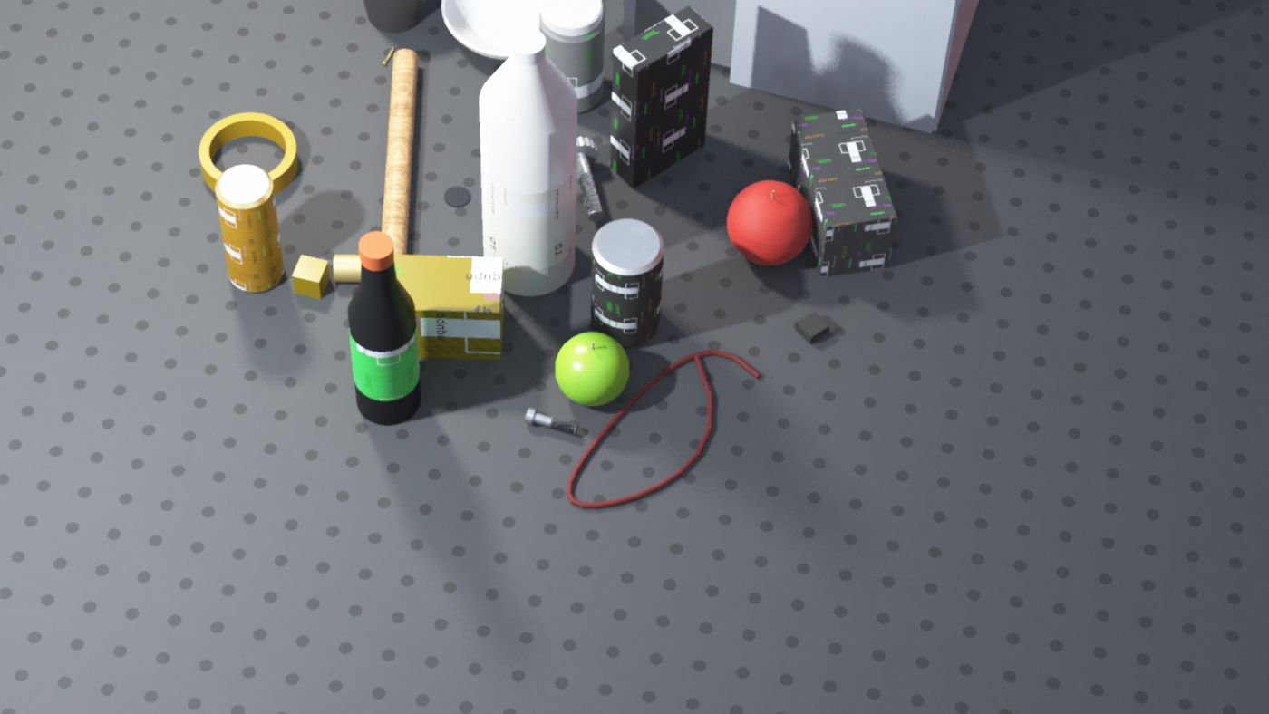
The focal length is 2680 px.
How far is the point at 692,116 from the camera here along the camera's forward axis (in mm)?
2627

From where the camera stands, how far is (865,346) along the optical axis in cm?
254.2

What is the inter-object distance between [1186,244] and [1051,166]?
0.157 metres

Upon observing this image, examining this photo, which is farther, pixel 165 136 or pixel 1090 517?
pixel 165 136

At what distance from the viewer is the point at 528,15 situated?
2775mm

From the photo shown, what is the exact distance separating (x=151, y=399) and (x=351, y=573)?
0.270 m

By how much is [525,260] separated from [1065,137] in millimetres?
583

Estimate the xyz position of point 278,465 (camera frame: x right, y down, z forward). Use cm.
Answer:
(-32.5, 9.9, 244.4)

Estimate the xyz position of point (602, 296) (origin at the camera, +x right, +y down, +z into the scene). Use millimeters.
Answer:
(-30, -56, 2476)

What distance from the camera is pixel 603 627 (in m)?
2.354

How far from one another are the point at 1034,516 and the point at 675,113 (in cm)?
52.8

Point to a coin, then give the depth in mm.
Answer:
(457, 197), 2633 mm

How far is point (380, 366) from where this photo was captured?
2397mm

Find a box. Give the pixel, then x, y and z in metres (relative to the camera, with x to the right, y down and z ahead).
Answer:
(660, 96), at (0.025, -0.249, 2.562)

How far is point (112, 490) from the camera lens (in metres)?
2.423

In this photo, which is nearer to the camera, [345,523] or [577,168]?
[345,523]

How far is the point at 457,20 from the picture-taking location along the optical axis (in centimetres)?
275.5

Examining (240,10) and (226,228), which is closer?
(226,228)

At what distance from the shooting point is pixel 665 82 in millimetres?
2552
